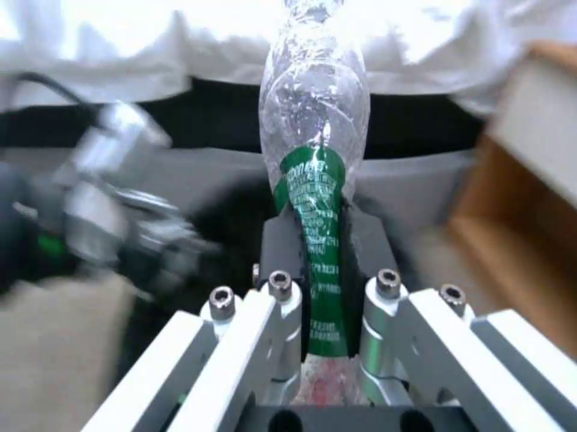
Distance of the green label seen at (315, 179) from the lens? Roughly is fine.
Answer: About 5in.
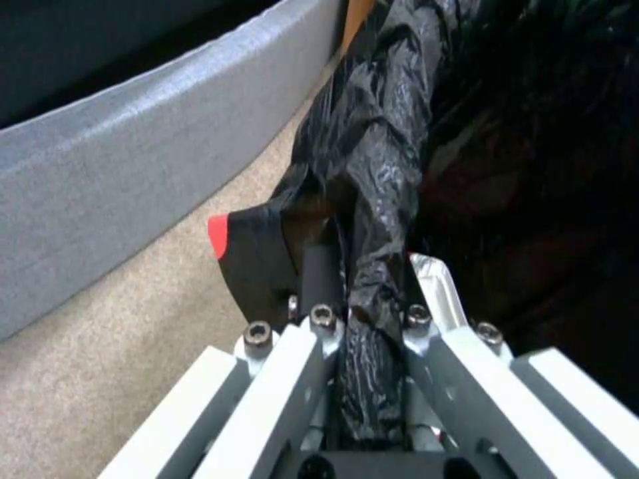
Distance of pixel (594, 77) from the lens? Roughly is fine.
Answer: About 7in.
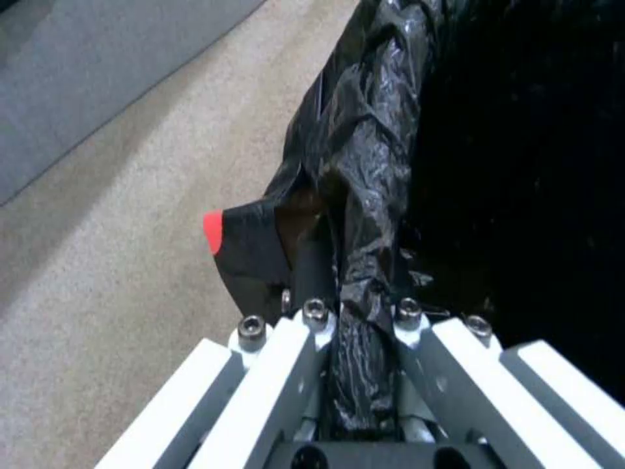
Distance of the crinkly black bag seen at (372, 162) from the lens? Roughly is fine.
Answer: About 4in.
